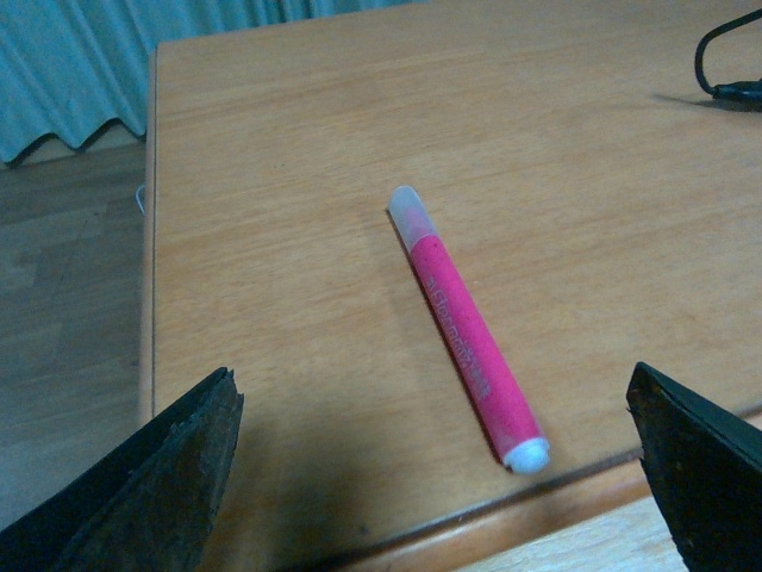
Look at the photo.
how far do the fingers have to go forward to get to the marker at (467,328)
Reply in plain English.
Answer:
5.9 centimeters.
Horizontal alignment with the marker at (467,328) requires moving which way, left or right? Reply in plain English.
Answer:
Right!
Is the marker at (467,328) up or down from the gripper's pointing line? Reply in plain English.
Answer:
It's down.
